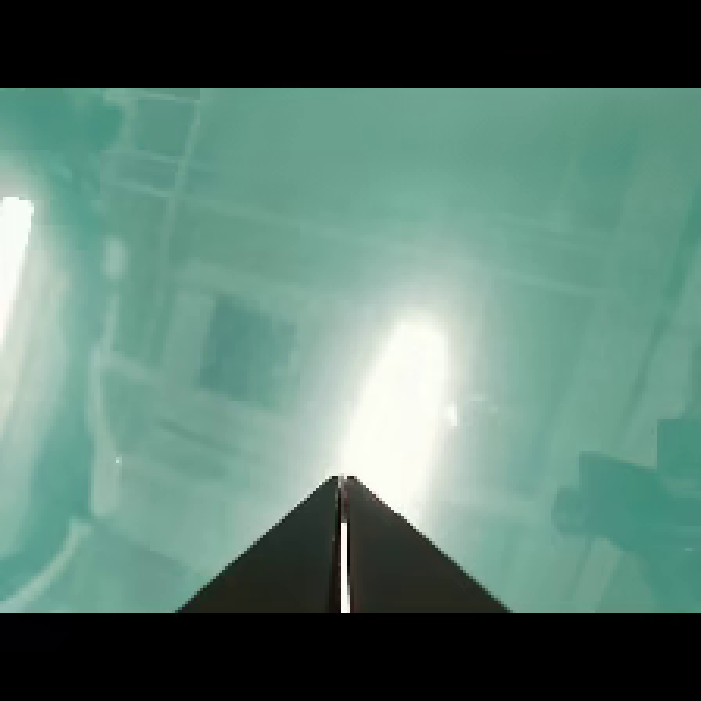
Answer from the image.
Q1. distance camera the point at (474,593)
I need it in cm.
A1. 11.2 centimetres

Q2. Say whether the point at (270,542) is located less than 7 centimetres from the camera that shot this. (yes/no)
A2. No

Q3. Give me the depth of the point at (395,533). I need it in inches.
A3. 5.3 inches

